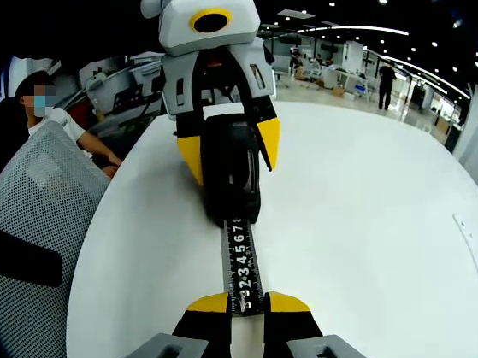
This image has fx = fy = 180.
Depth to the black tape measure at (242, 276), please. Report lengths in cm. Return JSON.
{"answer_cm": 12.5}

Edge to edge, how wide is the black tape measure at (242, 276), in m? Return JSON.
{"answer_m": 0.024}

